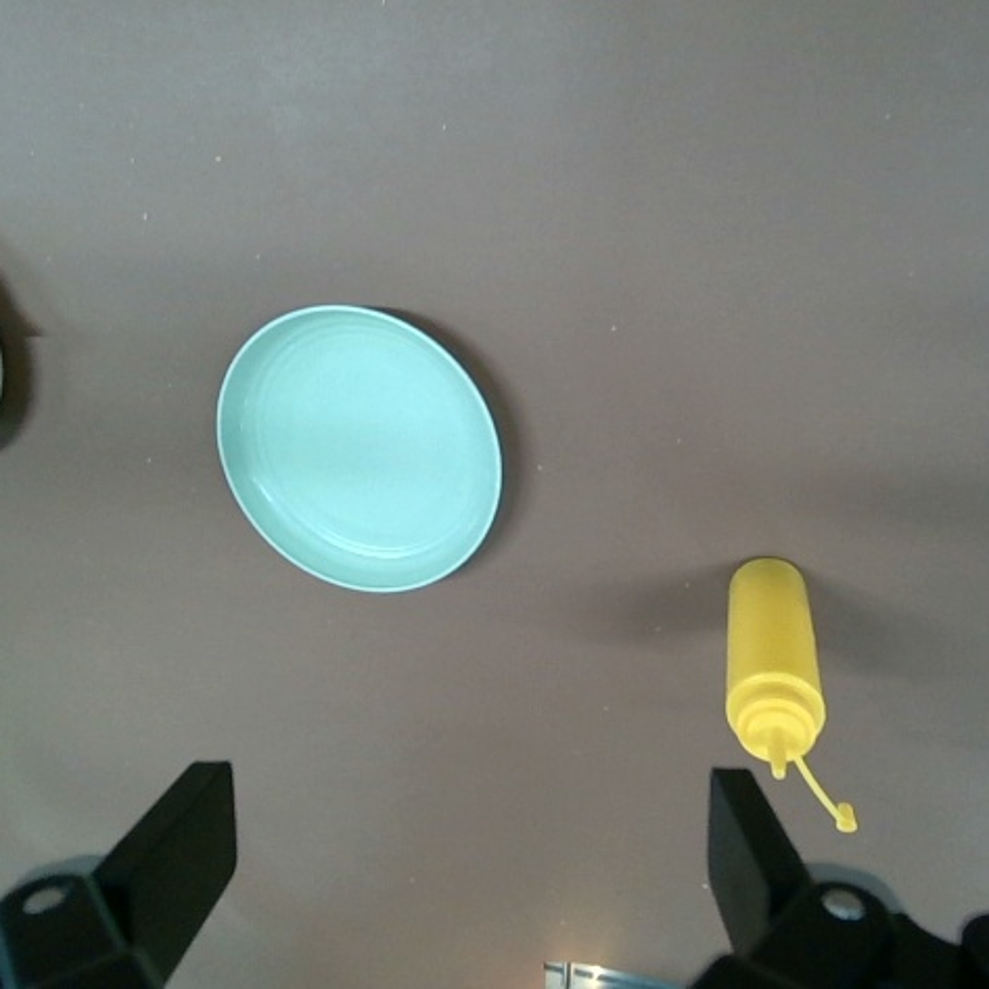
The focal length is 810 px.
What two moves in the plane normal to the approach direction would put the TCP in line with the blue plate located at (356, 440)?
10.4 cm left; 4.9 cm up
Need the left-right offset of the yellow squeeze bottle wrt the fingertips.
12.5 cm right
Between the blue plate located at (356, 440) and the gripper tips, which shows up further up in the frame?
the blue plate located at (356, 440)
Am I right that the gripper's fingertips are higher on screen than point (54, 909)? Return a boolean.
true
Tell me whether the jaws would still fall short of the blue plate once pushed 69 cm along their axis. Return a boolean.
false
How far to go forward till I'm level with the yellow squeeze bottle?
20.2 cm
